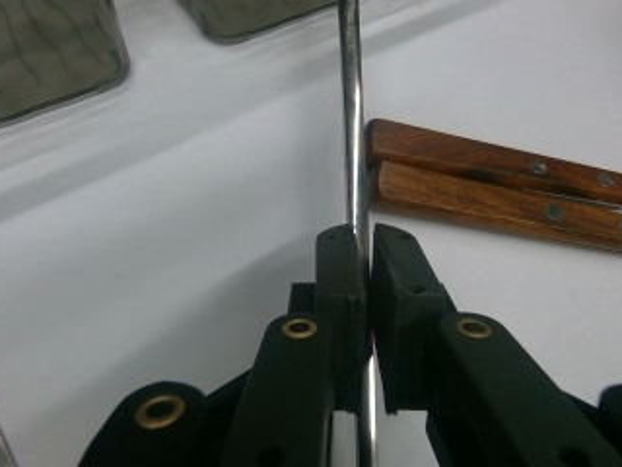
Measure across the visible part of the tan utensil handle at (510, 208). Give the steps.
True size ~ 1.3 cm
Endpoints: (506, 230), (514, 192)
Size in the image = sqrt((514 - 506)**2 + (230 - 192)**2) = 39 px
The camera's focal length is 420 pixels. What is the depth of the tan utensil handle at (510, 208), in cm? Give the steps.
Distance from the camera = focal length * true size / size in the image = 420 * 1.3 / 39 = 14.0 cm
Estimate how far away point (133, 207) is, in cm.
12.8
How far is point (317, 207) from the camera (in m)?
0.139
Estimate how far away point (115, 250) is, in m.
0.121
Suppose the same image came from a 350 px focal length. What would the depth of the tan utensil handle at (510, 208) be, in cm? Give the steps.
Distance from the camera = focal length * true size / size in the image = 350 * 1.3 / 39 = 11.7 cm
